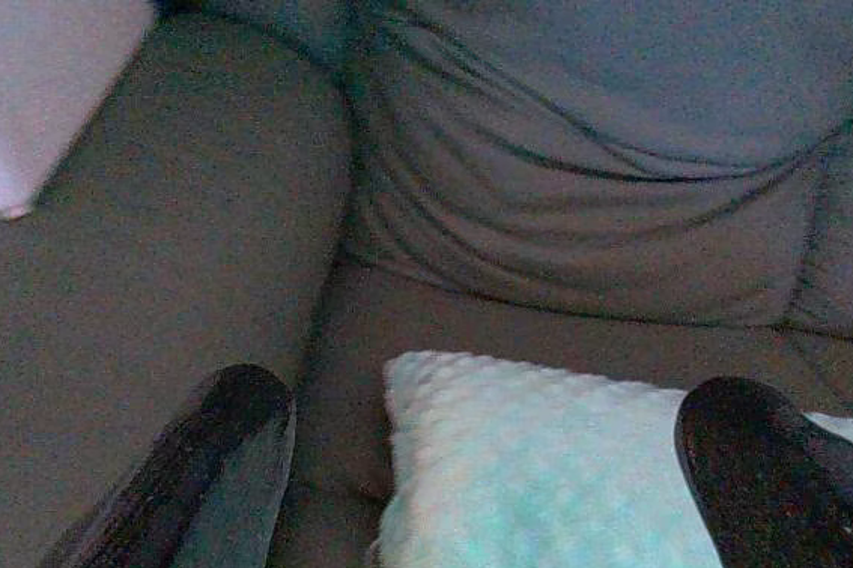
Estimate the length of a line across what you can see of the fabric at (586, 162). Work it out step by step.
True size ≈ 45.0 cm
Endpoints: (363, 162), (813, 162)
Size in pixels = 813 - 363 = 450 px
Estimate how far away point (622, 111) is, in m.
0.525
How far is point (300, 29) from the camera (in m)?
0.539
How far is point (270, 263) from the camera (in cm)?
38.9
